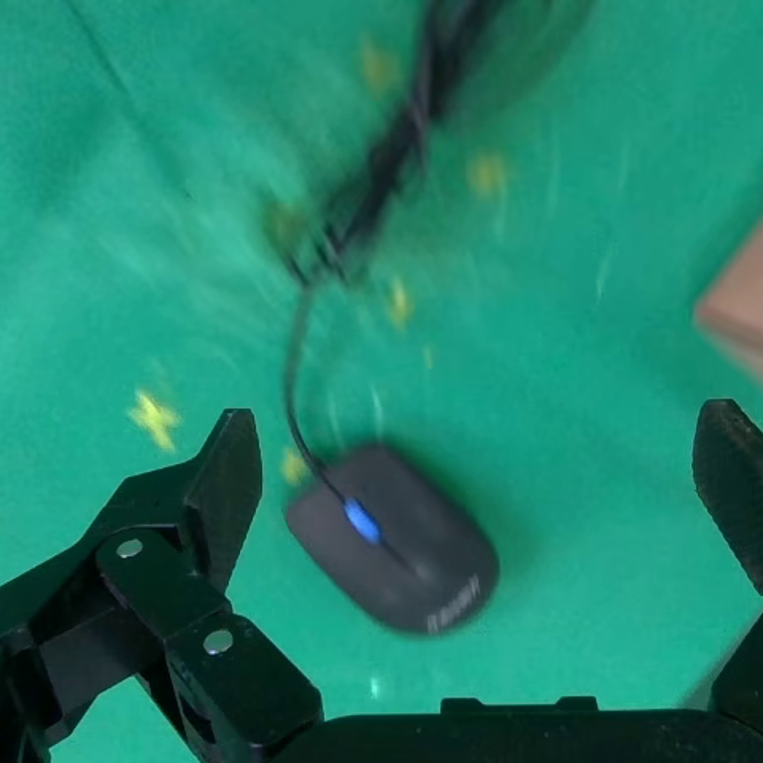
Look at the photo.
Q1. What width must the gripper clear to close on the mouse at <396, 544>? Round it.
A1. about 6 centimeters

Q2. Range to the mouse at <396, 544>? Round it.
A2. about 30 centimeters

